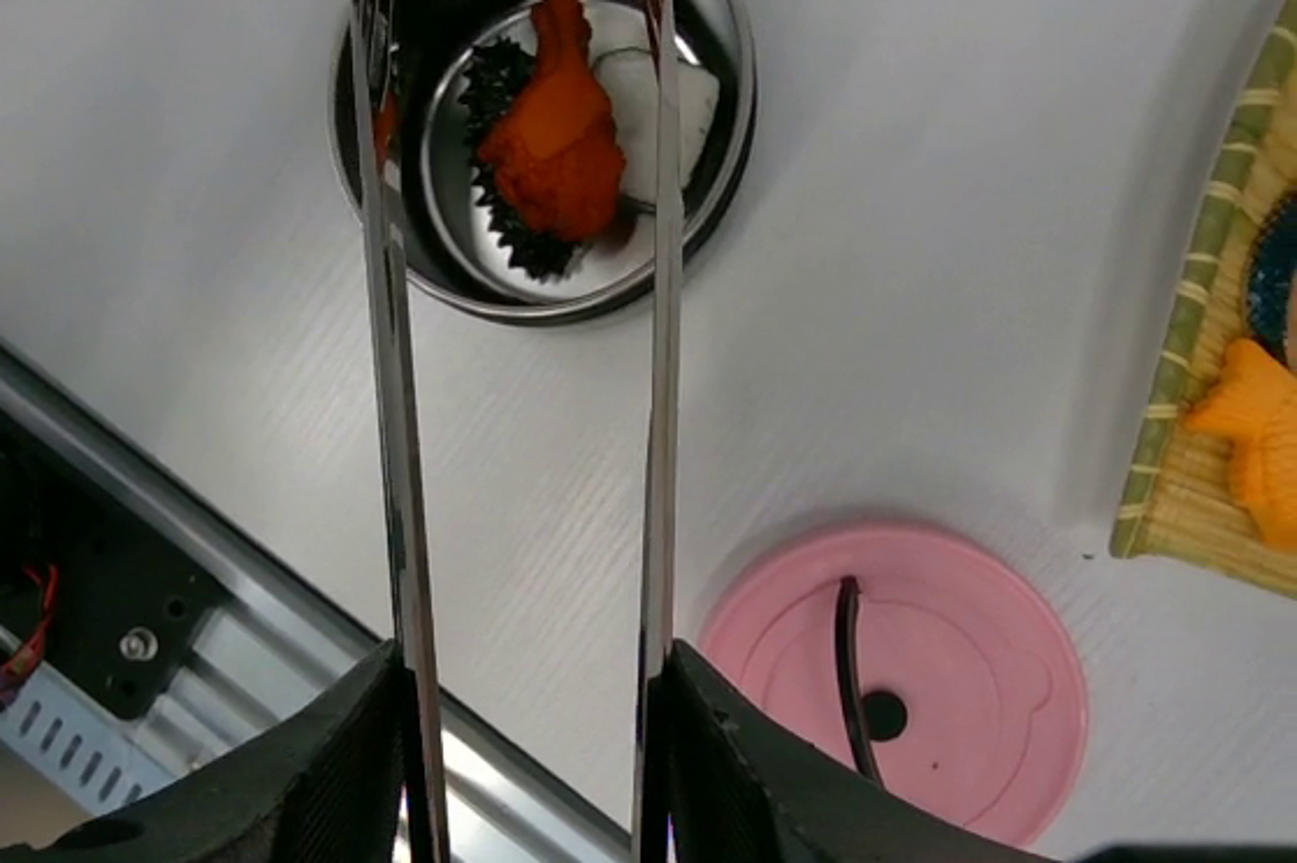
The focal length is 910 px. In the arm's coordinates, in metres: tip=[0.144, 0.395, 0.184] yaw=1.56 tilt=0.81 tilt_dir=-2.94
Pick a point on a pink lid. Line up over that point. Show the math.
Pink lid: at (964, 648)
Spot straight below the gripper: (641, 547)
Gap right in the image ~ 0.103 m
Gap up in the image ~ -0.027 m
Image right, in the arm's axes = (cos(yaw), sin(yaw)) = (cos(1.56), sin(1.56)) = (0.011, 1.000)
Image up, in the arm's axes = (-sin(yaw), cos(yaw)) = (-1.000, 0.011)
Move = gap right * image right + gap up * image up = 0.103 * (0.011, 1.000) + (-0.027) * (-1.000, 0.011) = (0.028, 0.103) m
New position = tip + move = (0.144, 0.395) + (0.028, 0.103) = (0.172, 0.498) m
Distance to move = sqrt(0.028**2 + 0.103**2) = 0.107 m
Already lined up (within 0.02 m)? 0.107 >= 0.02, so no
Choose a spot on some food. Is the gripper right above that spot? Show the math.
Food: at (551, 149)
Spot straight below the gripper: (641, 547)
Gap right in the image ~ -0.021 m
Gap up in the image ~ 0.116 m
Image right, in the arm's axes = (cos(yaw), sin(yaw)) = (cos(1.56), sin(1.56)) = (0.011, 1.000)
Image up, in the arm's axes = (-sin(yaw), cos(yaw)) = (-1.000, 0.011)
Move = gap right * image right + gap up * image up = -0.021 * (0.011, 1.000) + 0.116 * (-1.000, 0.011) = (-0.116, -0.020) m
New position = tip + move = (0.144, 0.395) + (-0.116, -0.020) = (0.028, 0.375) m
Distance to move = sqrt((-0.116)**2 + (-0.020)**2) = 0.118 m
Lined up (within 0.02 m)? 0.118 >= 0.02, so no
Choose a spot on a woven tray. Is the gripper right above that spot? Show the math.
Woven tray: at (1182, 513)
Spot straight below the gripper: (641, 547)
Gap right in the image ~ 0.157 m
Gap up in the image ~ 0.018 m
Image right, in the arm's axes = (cos(yaw), sin(yaw)) = (cos(1.56), sin(1.56)) = (0.011, 1.000)
Image up, in the arm's axes = (-sin(yaw), cos(yaw)) = (-1.000, 0.011)
Move = gap right * image right + gap up * image up = 0.157 * (0.011, 1.000) + 0.018 * (-1.000, 0.011) = (-0.016, 0.157) m
New position = tip + move = (0.144, 0.395) + (-0.016, 0.157) = (0.128, 0.552) m
Distance to move = sqrt((-0.016)**2 + 0.157**2) = 0.158 m
Lined up (within 0.02 m)? 0.158 >= 0.02, so no
